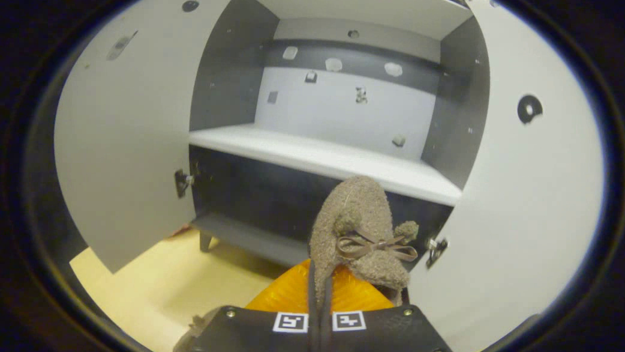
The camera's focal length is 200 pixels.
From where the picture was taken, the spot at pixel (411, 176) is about 10.8 inches away.
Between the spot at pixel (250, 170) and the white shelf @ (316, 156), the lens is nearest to the white shelf @ (316, 156).
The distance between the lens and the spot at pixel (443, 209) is 9.8 inches.
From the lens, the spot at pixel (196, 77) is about 9.9 inches away.
